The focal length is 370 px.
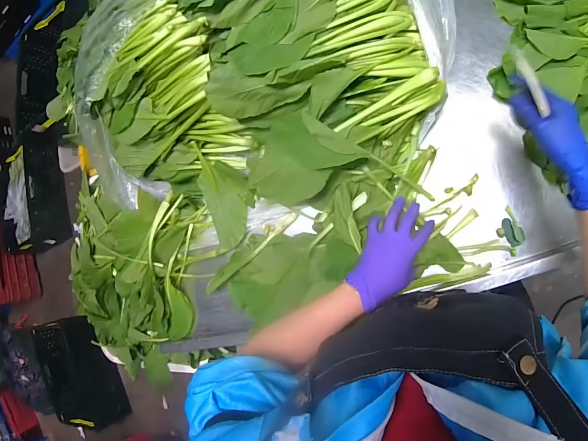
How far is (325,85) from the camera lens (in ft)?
1.520

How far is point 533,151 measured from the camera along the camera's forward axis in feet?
1.561

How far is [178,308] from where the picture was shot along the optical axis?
2.142 ft

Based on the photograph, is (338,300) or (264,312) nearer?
(338,300)

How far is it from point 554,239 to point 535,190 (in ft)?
0.273

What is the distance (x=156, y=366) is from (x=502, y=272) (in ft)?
3.023

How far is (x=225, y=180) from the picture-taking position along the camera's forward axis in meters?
0.608

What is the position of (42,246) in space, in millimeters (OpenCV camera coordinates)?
(-1494, 155, 1804)

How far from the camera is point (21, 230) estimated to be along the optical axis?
169.7cm

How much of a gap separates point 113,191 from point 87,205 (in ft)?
1.147

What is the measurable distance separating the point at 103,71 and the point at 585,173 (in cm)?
66.5

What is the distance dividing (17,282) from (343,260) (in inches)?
84.82

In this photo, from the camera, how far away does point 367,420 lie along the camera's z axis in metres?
0.206

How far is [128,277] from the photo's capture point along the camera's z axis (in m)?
0.662

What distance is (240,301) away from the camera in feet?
2.012

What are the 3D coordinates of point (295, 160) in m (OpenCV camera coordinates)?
(0.002, -0.079, 0.484)

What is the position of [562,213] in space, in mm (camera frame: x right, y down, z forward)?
(416, -10, 456)

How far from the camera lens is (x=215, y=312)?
2.109 ft

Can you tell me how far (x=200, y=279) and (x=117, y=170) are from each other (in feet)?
0.892
